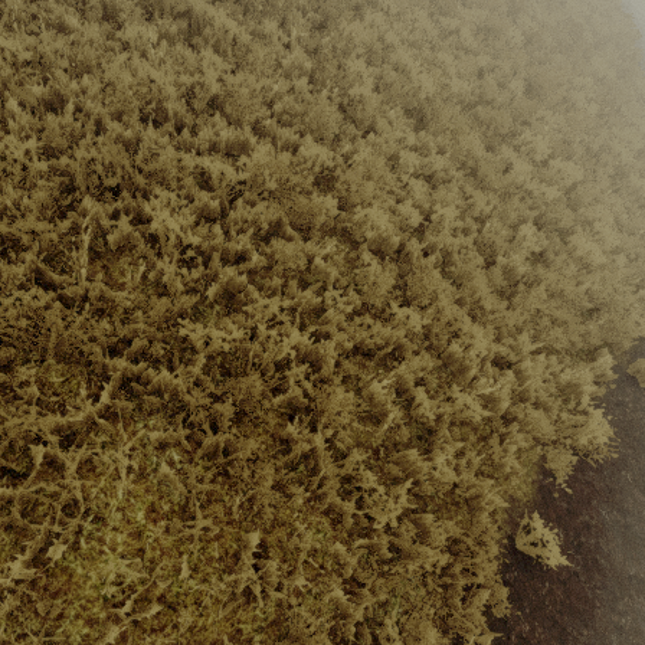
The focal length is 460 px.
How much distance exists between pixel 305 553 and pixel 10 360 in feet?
10.0

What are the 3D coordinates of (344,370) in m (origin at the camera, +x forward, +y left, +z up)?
(5.11, -0.26, -0.54)

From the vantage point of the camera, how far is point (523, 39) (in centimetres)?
1194

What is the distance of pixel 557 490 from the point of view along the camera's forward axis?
5721mm

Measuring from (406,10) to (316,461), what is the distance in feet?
31.4

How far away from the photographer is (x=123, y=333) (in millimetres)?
4398

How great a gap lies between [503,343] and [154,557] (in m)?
4.93

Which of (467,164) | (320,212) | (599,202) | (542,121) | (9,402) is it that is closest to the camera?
(9,402)

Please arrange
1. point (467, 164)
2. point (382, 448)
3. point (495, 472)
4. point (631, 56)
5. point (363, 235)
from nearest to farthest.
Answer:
point (382, 448), point (495, 472), point (363, 235), point (467, 164), point (631, 56)

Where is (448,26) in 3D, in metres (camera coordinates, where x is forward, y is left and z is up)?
(10.49, -2.91, 6.77)

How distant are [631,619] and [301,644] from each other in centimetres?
425

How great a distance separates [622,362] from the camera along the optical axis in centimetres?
752

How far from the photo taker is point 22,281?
168 inches

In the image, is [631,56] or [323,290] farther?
[631,56]

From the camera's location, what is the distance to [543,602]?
4.92m

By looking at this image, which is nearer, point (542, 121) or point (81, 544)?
point (81, 544)

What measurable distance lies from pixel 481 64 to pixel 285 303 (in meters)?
8.47

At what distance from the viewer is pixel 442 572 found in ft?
15.2

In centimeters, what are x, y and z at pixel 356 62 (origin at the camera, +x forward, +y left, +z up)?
(745, -56, 419)

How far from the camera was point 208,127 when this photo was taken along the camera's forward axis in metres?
6.09

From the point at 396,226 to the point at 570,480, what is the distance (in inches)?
163

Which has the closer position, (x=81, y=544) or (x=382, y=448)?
(x=81, y=544)

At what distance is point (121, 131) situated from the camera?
5391 mm
